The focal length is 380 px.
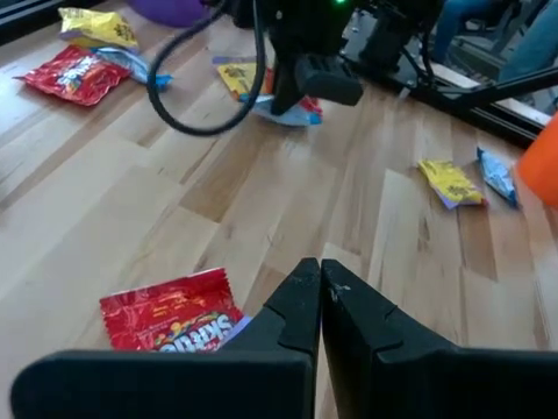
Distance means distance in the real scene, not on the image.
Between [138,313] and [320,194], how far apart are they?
0.658 ft

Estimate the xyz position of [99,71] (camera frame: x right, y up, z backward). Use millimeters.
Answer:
(-179, 137, -378)

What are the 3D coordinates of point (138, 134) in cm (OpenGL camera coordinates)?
(-12.9, 6.9, -35.1)

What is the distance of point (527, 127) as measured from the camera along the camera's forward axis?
0.587m

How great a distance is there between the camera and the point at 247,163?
0.368m

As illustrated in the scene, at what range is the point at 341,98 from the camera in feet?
1.026

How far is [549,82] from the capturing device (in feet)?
1.651

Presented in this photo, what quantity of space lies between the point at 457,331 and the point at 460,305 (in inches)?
1.12

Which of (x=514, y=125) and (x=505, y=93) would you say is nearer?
(x=505, y=93)

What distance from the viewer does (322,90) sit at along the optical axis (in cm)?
30.2

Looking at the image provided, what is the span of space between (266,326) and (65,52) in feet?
1.393

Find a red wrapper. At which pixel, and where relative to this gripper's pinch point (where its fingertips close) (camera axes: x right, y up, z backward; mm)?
(171, 320), offset (-81, -50, -130)

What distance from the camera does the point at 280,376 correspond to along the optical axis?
0.112 ft

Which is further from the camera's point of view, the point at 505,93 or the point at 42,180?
the point at 505,93

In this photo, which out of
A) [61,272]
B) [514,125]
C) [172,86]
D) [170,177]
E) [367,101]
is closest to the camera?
[61,272]

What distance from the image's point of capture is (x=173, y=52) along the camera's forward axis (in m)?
0.457

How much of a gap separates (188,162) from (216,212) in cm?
6.1

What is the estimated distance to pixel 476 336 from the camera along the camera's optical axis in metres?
0.310
